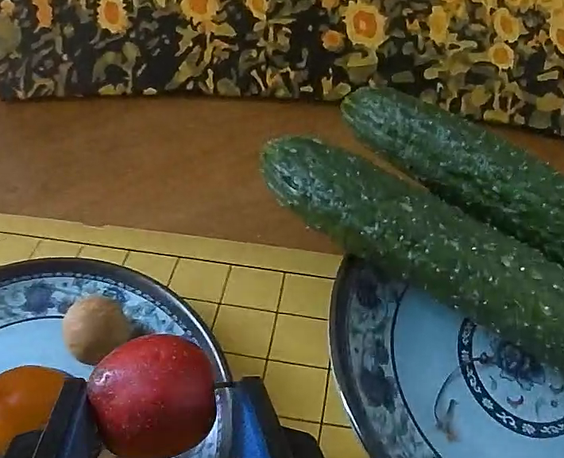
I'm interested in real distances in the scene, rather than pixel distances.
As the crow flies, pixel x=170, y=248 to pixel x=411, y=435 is 13.1 cm.
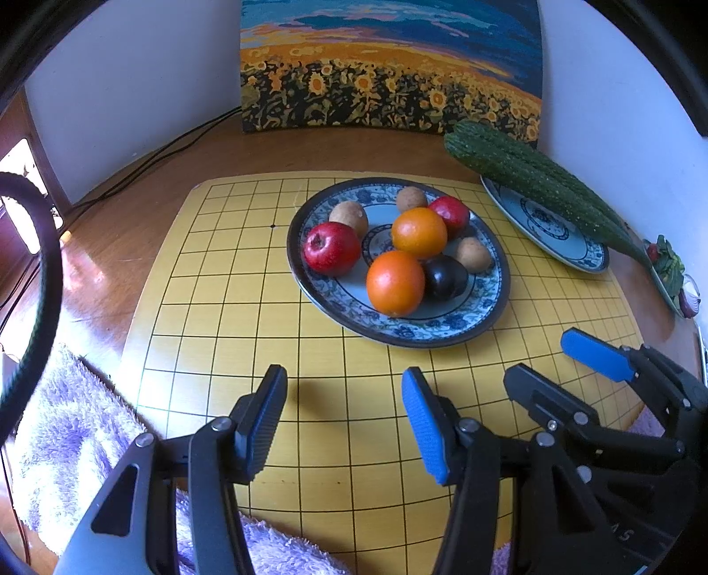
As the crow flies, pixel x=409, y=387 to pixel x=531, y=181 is 22.4 cm.
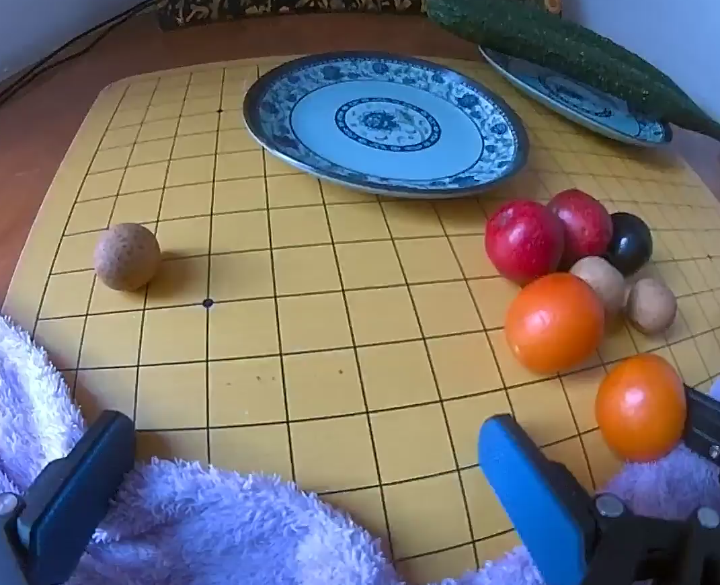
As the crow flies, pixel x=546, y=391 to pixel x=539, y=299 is 3.5 cm.
